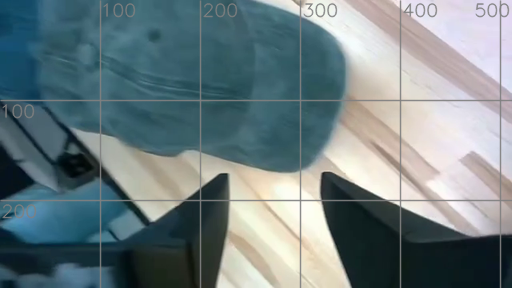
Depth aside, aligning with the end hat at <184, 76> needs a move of 6 cm to the left and 3 cm up.
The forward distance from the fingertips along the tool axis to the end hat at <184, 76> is 11 cm.
